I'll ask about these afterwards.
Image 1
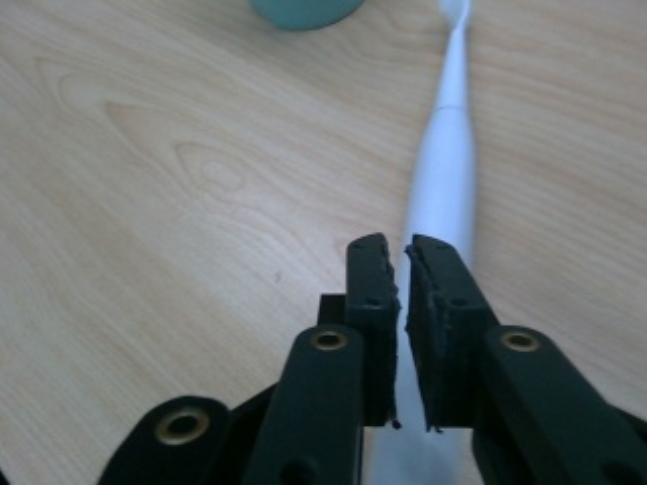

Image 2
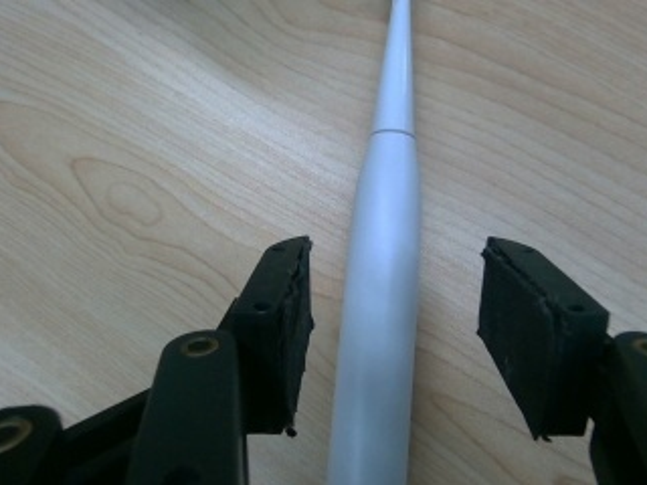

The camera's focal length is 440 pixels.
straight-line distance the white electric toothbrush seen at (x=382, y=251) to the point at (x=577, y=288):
7.0 cm
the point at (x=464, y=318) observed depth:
15.2 cm
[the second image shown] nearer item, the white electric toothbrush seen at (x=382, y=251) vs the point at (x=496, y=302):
The point at (x=496, y=302)
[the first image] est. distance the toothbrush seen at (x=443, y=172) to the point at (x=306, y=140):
7.0 cm
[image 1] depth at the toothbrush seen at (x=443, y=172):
16.0 cm
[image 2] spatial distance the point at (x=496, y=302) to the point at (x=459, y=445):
8.0 cm
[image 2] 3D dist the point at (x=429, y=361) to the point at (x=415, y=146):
7.5 cm
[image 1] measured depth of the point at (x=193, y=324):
17.0 cm
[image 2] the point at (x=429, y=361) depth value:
15.2 cm
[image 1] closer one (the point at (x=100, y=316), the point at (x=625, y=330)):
The point at (x=625, y=330)
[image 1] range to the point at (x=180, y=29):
26.0 cm
